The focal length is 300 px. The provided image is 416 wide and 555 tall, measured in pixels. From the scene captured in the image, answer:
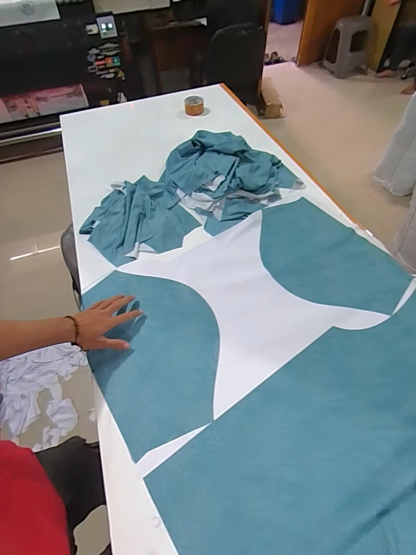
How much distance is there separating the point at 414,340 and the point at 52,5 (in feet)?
9.38

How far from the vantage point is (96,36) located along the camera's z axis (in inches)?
76.19

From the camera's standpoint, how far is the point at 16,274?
197.4cm

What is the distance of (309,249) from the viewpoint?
82.7cm

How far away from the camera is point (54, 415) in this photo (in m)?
1.32

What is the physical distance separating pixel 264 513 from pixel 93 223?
787mm

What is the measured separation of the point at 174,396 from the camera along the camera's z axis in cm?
61.1

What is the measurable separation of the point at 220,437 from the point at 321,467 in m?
0.18

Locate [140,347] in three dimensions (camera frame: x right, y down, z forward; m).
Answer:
(-0.152, 0.153, 0.672)

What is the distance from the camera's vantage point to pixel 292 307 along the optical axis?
709 millimetres

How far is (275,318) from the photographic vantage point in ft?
2.29

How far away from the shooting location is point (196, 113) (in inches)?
47.82

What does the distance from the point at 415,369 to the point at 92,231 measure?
852mm

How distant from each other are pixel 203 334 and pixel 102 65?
7.525 feet

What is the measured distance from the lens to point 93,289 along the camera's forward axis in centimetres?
75.9

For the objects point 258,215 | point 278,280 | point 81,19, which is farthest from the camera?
point 81,19

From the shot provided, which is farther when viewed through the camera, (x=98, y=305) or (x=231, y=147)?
(x=231, y=147)

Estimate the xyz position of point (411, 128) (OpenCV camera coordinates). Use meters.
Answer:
(1.217, -0.895, 1.801)

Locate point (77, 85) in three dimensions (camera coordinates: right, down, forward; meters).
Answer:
(-0.978, -1.444, 2.155)

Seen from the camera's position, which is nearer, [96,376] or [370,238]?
[96,376]

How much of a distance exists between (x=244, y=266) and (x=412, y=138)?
1.74 metres

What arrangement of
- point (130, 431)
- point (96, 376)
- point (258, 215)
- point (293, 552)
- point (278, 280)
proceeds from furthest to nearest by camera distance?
point (258, 215) > point (278, 280) > point (96, 376) > point (130, 431) > point (293, 552)

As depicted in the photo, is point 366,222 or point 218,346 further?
point 366,222
